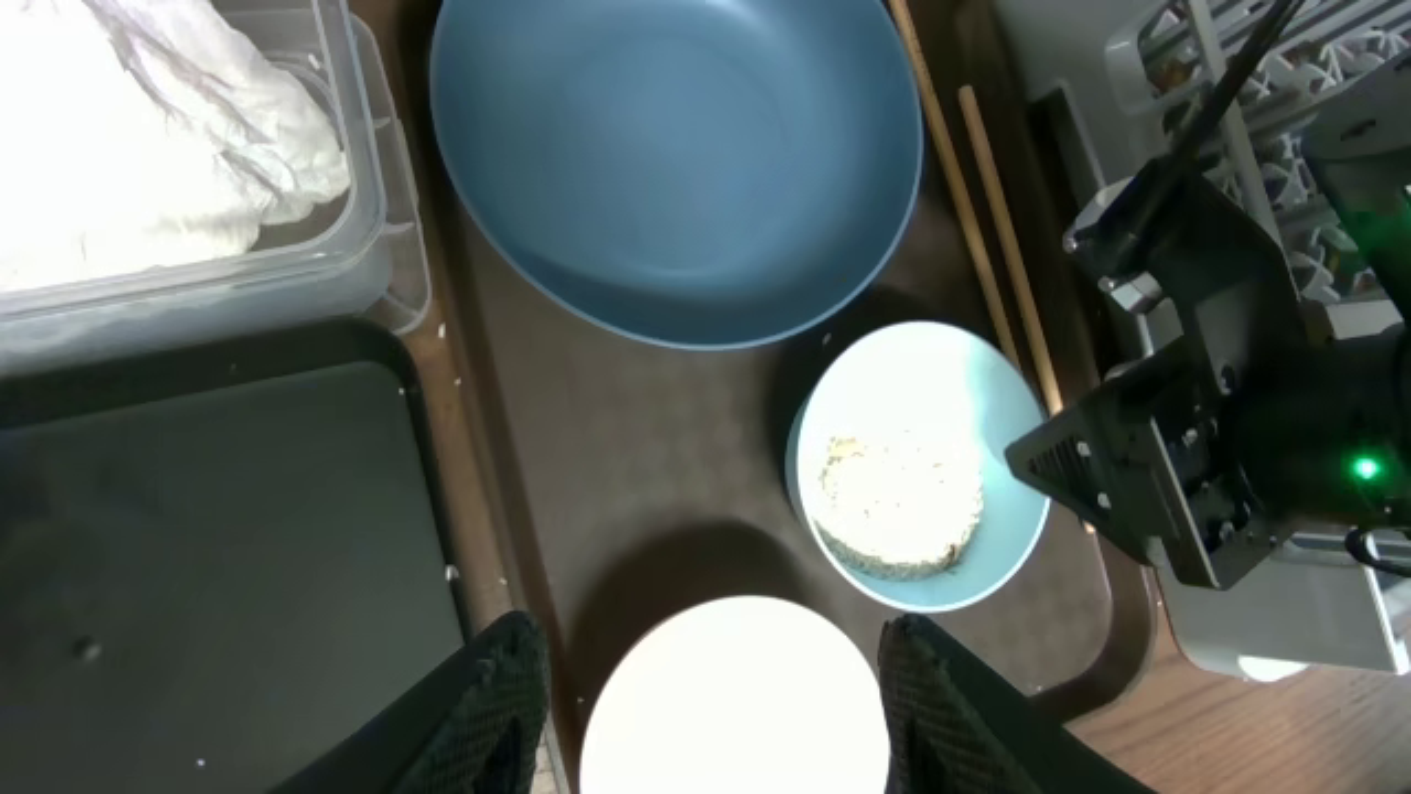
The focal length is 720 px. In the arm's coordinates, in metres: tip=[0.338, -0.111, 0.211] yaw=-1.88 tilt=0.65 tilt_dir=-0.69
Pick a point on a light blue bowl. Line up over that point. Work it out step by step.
Light blue bowl: at (922, 373)
Going straight down, the gripper lands at: (570, 546)
Gap right in the image ≈ 0.152 m
Gap up in the image ≈ 0.077 m
Image right, in the arm's axes = (cos(yaw), sin(yaw)) = (cos(-1.88), sin(-1.88)) = (-0.304, -0.953)
Image up, in the arm's axes = (-sin(yaw), cos(yaw)) = (0.953, -0.304)
Move = gap right × image right + gap up × image up = 0.152 × (-0.304, -0.953) + 0.077 × (0.953, -0.304) = (0.027, -0.168) m
New position = tip + move = (0.338, -0.111) + (0.027, -0.168) = (0.365, -0.279) m
Length of the move = √(0.027² + (-0.168)²) = 0.170 m
Lined up before the move (within 0.02 m)? 0.170 ≥ 0.02, so no
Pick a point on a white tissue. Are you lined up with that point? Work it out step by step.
White tissue: at (168, 142)
Going straight down, the gripper lands at: (570, 546)
Gap right in the image ≈ -0.142 m
Gap up in the image ≈ 0.137 m
Image right, in the arm's axes = (cos(yaw), sin(yaw)) = (cos(-1.88), sin(-1.88)) = (-0.304, -0.953)
Image up, in the arm's axes = (-sin(yaw), cos(yaw)) = (0.953, -0.304)
Move = gap right × image right + gap up × image up = -0.142 × (-0.304, -0.953) + 0.137 × (0.953, -0.304) = (0.174, 0.094) m
New position = tip + move = (0.338, -0.111) + (0.174, 0.094) = (0.512, -0.017) m
Length of the move = √(0.174² + 0.094²) = 0.198 m
Lined up (within 0.02 m)? 0.198 ≥ 0.02, so no
